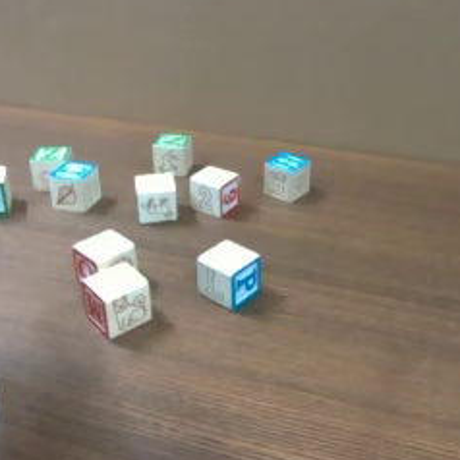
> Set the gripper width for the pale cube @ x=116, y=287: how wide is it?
4.2 cm
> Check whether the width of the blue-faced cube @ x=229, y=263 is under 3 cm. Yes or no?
no
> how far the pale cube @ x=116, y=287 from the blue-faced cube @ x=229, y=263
7.0 cm
